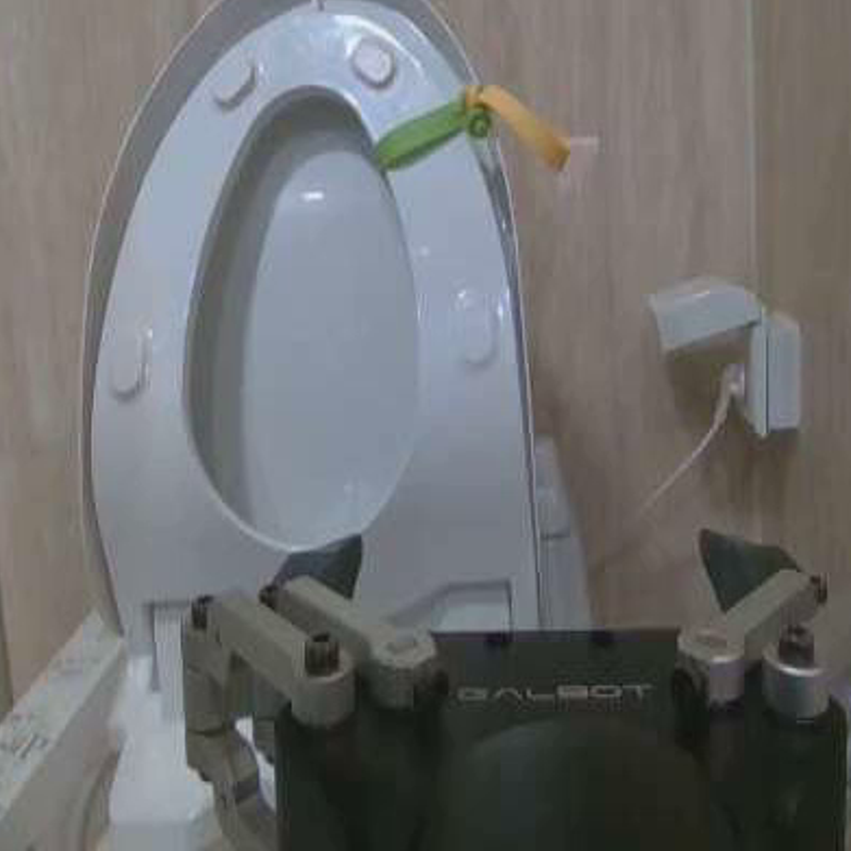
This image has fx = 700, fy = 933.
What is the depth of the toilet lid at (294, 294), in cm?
60.5
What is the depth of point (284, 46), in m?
0.63
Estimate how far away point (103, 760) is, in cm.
62.8
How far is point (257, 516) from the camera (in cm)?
64.0
